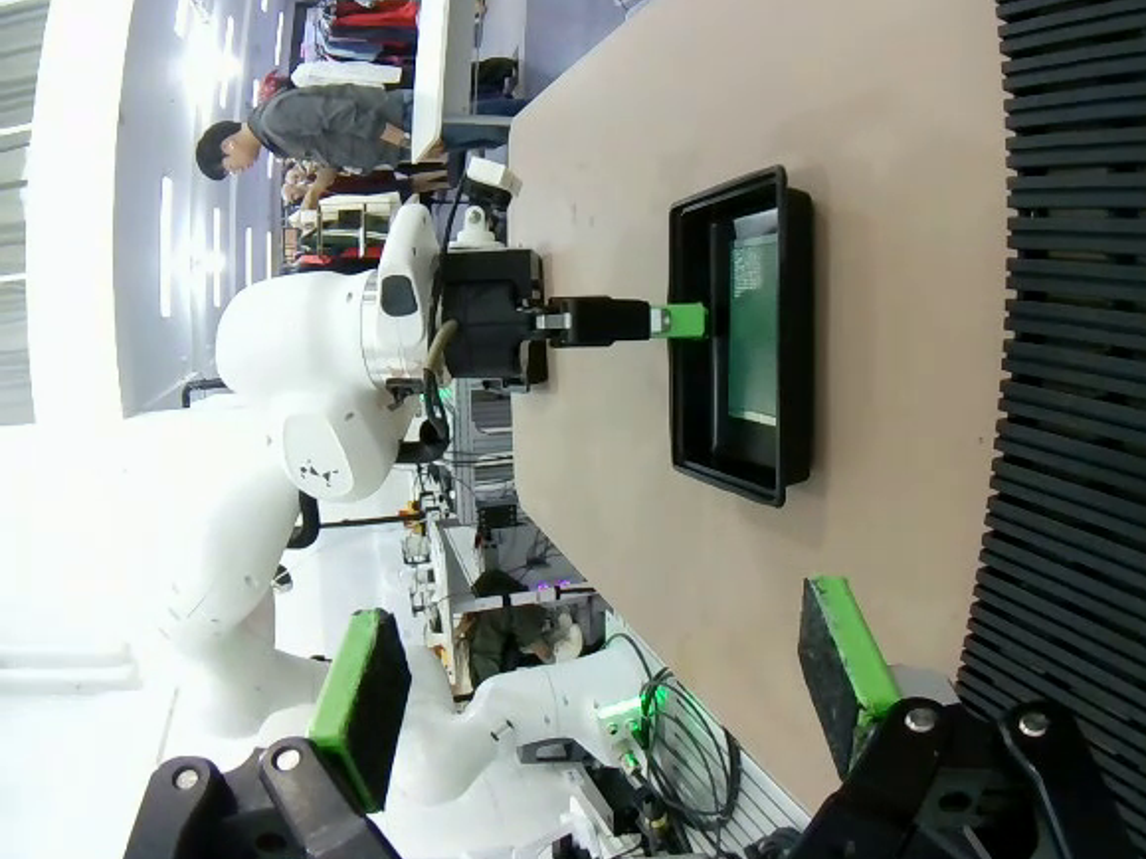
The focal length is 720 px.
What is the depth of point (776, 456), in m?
0.405
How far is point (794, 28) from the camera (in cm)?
38.5
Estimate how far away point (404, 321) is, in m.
0.438
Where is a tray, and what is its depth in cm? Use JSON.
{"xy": [794, 335], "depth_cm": 39.7}
